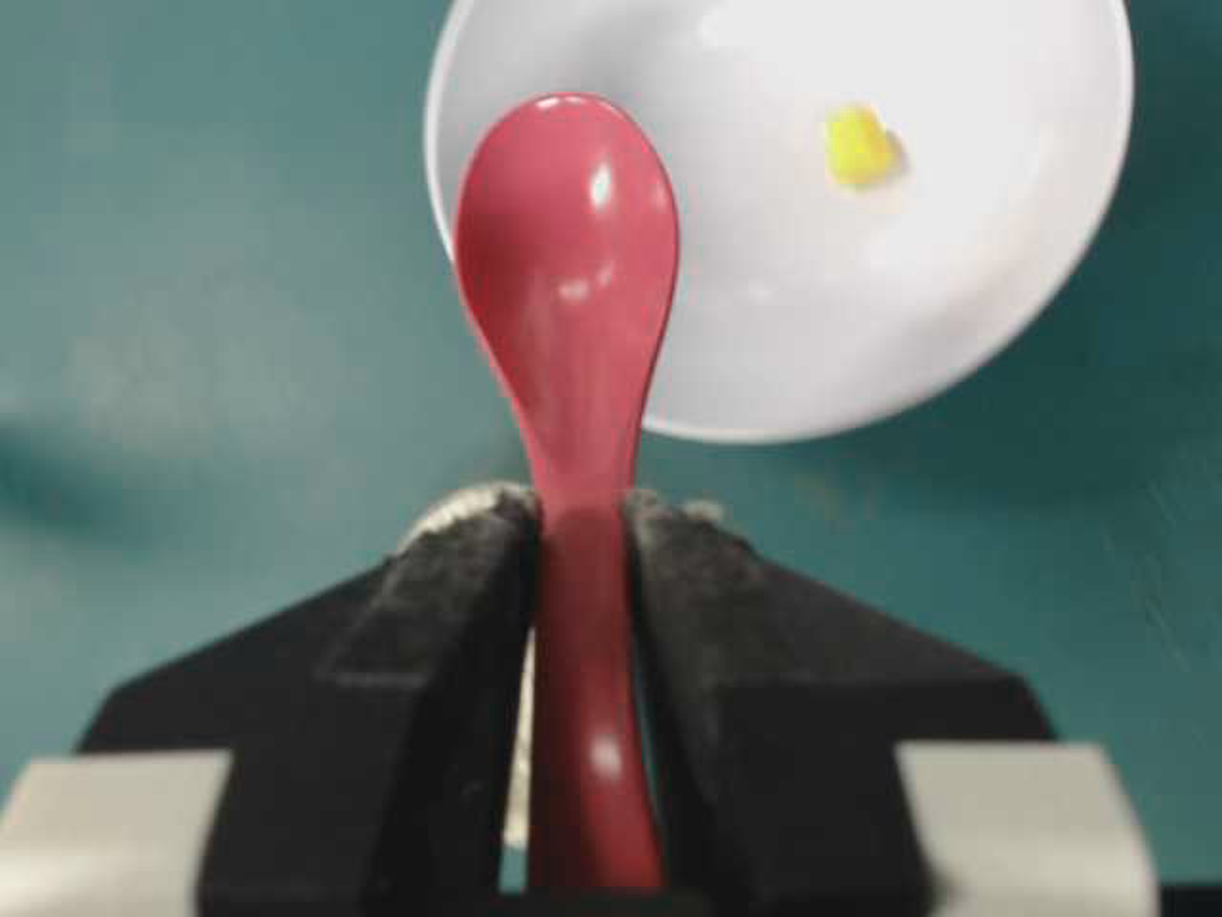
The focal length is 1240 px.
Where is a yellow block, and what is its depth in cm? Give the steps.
Location: (858, 146)
Edge pixels: (838, 110), (874, 182)
Apparent size = sqrt((874 - 838)^2 + (182 - 110)^2) = 80 px
Real size: about 2.0 cm
Distance = focal length * real size / apparent size = 1240 * 2.0 / 80 = 31.0 cm
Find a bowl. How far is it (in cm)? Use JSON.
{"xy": [993, 287], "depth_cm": 27.4}
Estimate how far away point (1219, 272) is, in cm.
30.3
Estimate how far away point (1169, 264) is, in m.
0.306
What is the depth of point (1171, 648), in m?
0.295
